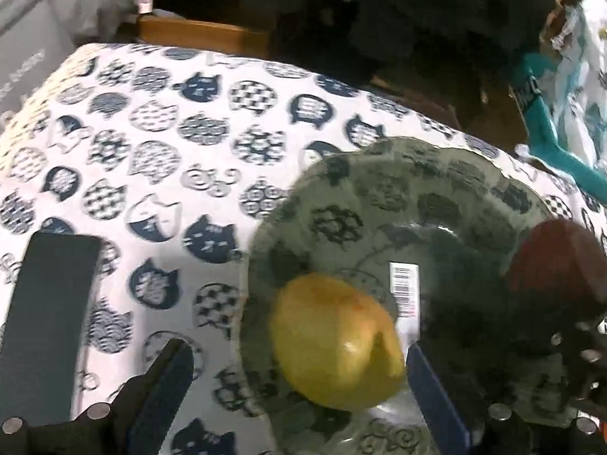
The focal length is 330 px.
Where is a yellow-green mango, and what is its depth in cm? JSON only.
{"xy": [339, 344], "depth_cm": 14.6}
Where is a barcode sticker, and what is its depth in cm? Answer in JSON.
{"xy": [404, 289], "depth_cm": 22.9}
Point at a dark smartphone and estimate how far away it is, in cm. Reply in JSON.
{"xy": [45, 327], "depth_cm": 17.7}
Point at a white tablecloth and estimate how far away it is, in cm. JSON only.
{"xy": [127, 170], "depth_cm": 24.0}
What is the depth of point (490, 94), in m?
0.493
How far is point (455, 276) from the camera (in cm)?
23.6
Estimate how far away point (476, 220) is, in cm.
24.6
